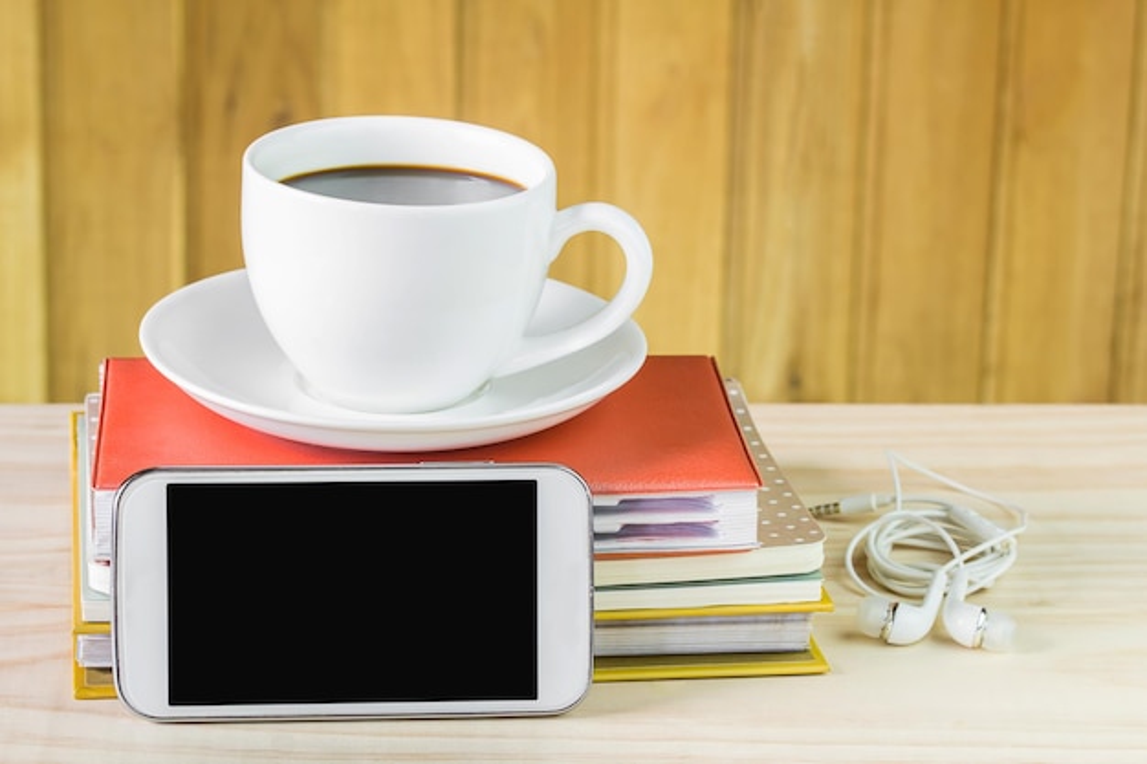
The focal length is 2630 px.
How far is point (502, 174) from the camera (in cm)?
81.8
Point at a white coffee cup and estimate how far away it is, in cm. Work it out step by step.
Location: (415, 262)
Endpoints: (242, 244), (645, 288)
Span in the image = √((645 − 242)² + (288 − 244)²) = 405 px
Physical span ≈ 12.0 cm
Depth = focal length × physical span ÷ span in the image = 2630 × 12.0 ÷ 405 = 77.9 cm
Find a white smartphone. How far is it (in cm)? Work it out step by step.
Location: (354, 592)
Endpoints: (116, 596), (592, 589)
Span in the image = √((592 − 116)² + (596 − 589)²) = 476 px
Physical span ≈ 13.2 cm
Depth = focal length × physical span ÷ span in the image = 2630 × 13.2 ÷ 476 = 72.9 cm
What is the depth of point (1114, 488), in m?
0.918
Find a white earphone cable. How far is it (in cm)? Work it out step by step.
Location: (931, 537)
Endpoints: (851, 541), (1025, 528)
Span in the image = √((1025 − 851)² + (541 − 528)²) = 174 px
Physical span ≈ 5.7 cm
Depth = focal length × physical span ÷ span in the image = 2630 × 5.7 ÷ 174 = 86.2 cm
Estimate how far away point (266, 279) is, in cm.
77.9
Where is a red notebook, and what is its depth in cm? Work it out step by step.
Location: (592, 444)
Endpoints: (98, 438), (752, 455)
Span in the image = √((752 − 98)² + (455 − 438)²) = 654 px
Physical span ≈ 19.6 cm
Depth = focal length × physical span ÷ span in the image = 2630 × 19.6 ÷ 654 = 78.8 cm
